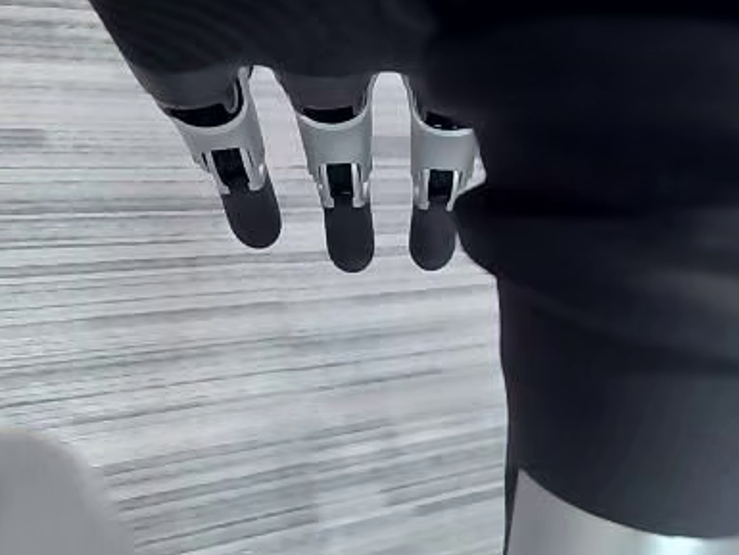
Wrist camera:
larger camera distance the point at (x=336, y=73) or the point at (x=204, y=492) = the point at (x=204, y=492)
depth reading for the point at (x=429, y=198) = 17.0 cm
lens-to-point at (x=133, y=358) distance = 54.9 cm
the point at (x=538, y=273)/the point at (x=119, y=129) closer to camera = the point at (x=538, y=273)
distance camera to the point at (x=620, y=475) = 6.6 cm
